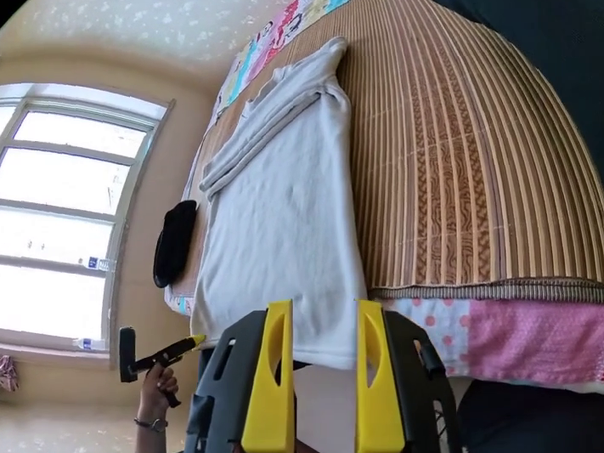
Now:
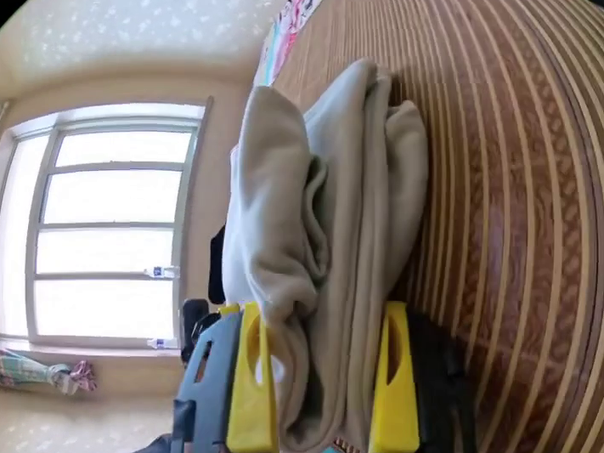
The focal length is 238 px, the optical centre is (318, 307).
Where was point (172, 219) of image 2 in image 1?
[113, 213]
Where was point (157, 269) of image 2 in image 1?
[92, 261]
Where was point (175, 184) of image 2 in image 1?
[122, 178]
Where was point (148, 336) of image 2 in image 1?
[74, 336]
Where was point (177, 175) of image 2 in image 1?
[125, 169]
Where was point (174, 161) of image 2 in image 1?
[126, 155]
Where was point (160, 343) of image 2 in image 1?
[86, 344]
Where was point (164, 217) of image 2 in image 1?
[107, 209]
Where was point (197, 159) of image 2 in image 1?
[149, 157]
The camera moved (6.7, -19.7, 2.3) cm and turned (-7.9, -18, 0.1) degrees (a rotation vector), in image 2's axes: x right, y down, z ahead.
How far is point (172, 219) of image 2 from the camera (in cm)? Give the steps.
In image 1: (113, 213)
Lens distortion: too large to triangulate
Estimated depth: about 141.1 cm
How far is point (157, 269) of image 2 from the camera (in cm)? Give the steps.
In image 1: (92, 261)
Lens distortion: too large to triangulate
Estimated depth: about 132.3 cm
